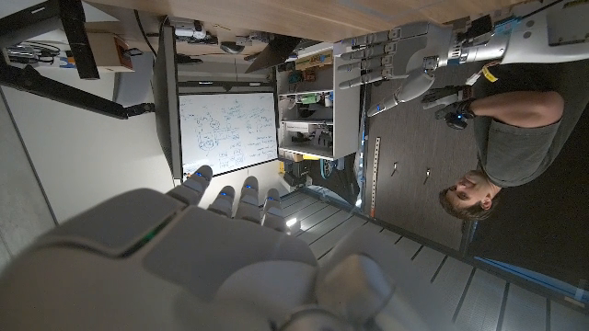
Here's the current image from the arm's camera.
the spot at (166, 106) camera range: 56.5 centimetres
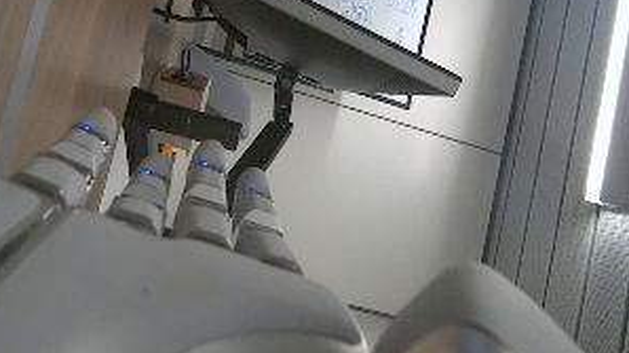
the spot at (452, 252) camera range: 247.0 centimetres
